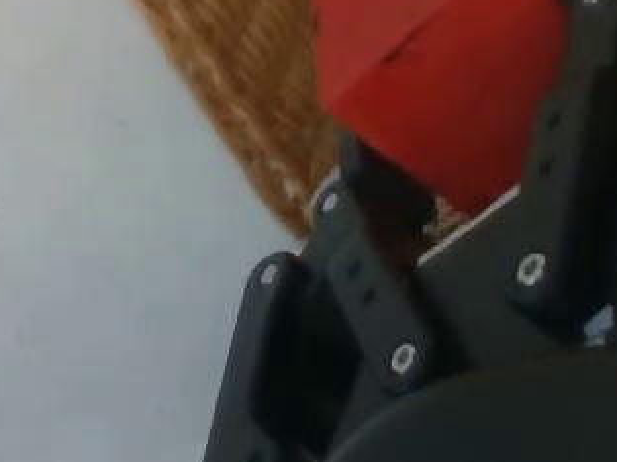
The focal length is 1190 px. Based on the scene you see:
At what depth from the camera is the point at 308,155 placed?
1.220 feet

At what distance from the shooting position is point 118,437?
0.56 metres

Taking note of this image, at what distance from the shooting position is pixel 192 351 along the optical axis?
51.9 cm

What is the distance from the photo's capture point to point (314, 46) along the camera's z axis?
377mm

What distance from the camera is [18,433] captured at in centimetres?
56.9

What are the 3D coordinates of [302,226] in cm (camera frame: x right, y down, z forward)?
(-0.2, -0.2, 37.3)

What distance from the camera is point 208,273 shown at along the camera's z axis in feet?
1.59

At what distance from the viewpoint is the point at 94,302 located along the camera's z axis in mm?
504

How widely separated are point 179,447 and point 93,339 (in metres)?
0.08

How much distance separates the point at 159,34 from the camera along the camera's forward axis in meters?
0.33

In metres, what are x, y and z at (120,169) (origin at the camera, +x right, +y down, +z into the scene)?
(-0.071, -0.023, 0.453)

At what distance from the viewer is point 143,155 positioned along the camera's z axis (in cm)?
44.8

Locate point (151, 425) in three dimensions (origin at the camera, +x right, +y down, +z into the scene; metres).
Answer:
(-0.072, 0.090, 0.556)
